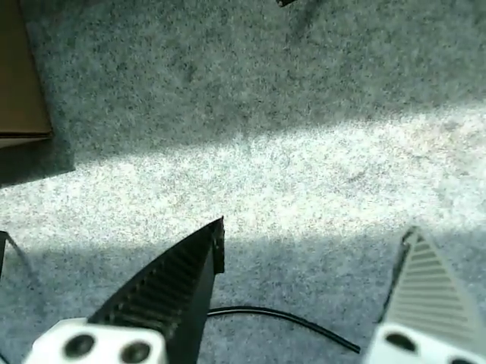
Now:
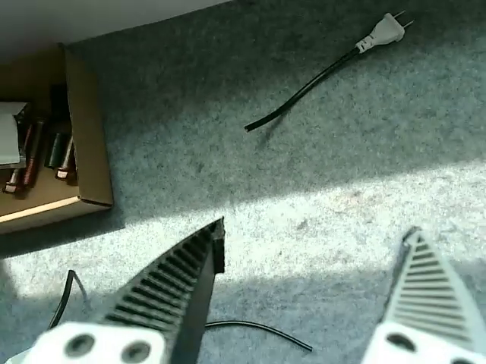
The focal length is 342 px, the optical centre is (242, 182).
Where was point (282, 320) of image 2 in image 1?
[316, 308]
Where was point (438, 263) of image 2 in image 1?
on the gripper
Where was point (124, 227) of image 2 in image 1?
[73, 169]
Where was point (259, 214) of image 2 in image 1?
[289, 155]
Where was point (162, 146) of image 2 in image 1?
[124, 31]
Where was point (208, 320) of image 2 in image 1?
[211, 305]
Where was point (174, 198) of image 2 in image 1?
[149, 124]
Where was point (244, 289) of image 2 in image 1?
[263, 265]
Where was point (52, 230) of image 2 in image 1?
out of view
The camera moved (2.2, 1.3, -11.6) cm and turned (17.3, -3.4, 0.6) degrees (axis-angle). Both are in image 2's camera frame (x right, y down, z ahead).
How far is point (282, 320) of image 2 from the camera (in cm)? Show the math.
In image 1: (316, 308)
Lens distortion: small
With the camera's turn undone = (316, 308) rotated by (-17.3, 3.4, -0.6) degrees = (356, 447)
Disparity in y = 447 - 320 = 127 px
Pixels from centre = 447 - 182 = 265 px
Depth = (focal length × move down - pixels from centre × move ahead) / disparity = (342 × 1.3 - 265 × (-11.6)) / 127 = (444.6 - (-3074)) / 127 = 3518.6 / 127 = 27.7 cm
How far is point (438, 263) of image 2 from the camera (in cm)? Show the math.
In image 1: it moves with the camera, so can't triangulate
Estimated depth ≈ 9.9 cm
